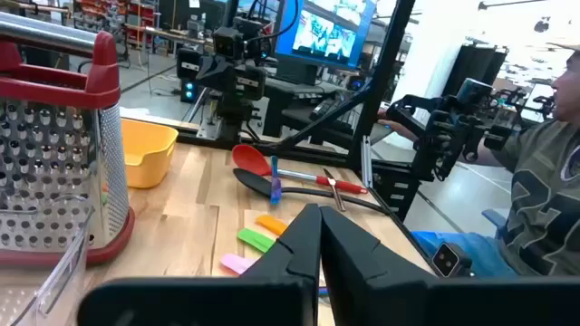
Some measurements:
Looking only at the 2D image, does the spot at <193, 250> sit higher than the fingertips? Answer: no
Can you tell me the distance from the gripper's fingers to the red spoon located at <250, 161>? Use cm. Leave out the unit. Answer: 44.4
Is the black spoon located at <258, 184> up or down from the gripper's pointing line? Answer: down
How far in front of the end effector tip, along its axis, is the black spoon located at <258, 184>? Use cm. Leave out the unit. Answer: 35.3
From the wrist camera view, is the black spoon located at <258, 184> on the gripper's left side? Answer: yes
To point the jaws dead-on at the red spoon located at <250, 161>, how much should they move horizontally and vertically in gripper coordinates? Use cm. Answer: left by 9.0 and down by 12.3
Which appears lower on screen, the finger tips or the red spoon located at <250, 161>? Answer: the finger tips
